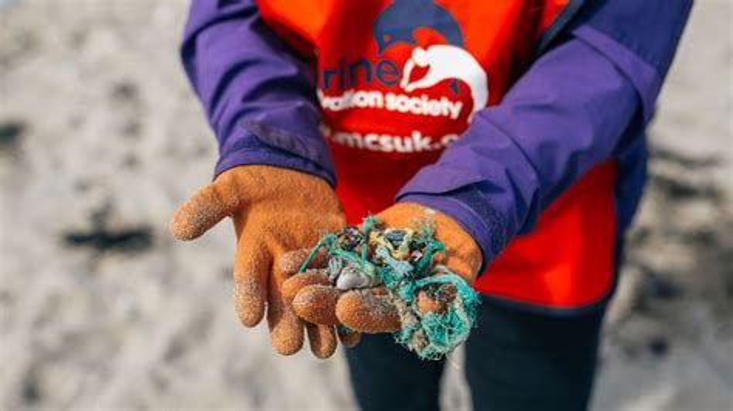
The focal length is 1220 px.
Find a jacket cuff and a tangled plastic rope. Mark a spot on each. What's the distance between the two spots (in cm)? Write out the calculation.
Jacket cuff: at (266, 156), depth ≈ 110.3 cm
Tangled plastic rope: at (404, 281), depth ≈ 99.1 cm
Gap across the image ≈ 16.1 cm
Depth gap = 110.3 − 99.1 = 11.2 cm
Total distance = √(gap across the image² + depth gap²) = √(16.1² + 11.2²) = 19.6 cm
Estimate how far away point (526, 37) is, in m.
1.12
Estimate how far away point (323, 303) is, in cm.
98.2
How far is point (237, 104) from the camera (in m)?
1.16
